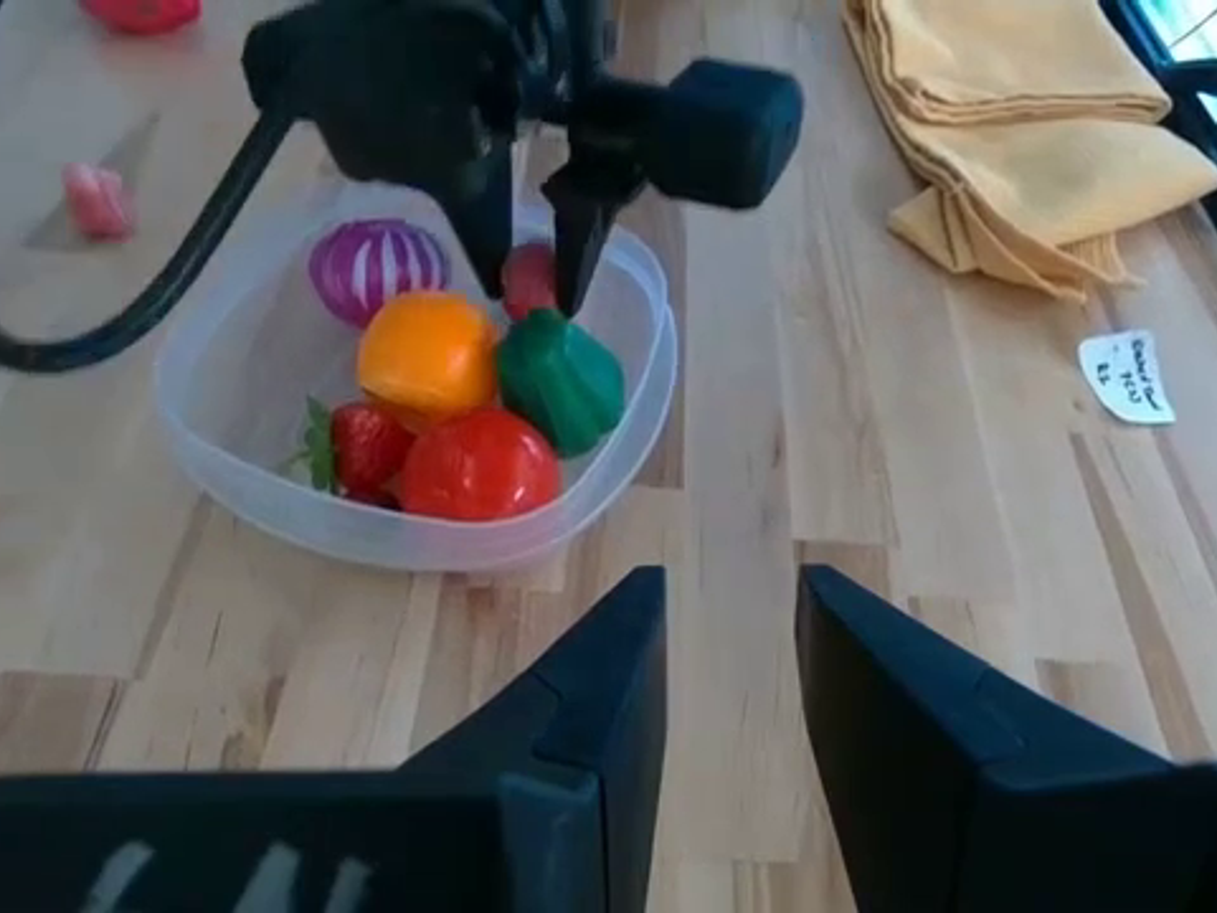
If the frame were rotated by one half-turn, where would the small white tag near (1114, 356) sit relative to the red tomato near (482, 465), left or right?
Left.
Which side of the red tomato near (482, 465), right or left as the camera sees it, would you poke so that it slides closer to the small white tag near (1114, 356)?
Left.
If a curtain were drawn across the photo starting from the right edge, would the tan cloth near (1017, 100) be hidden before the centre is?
Yes.
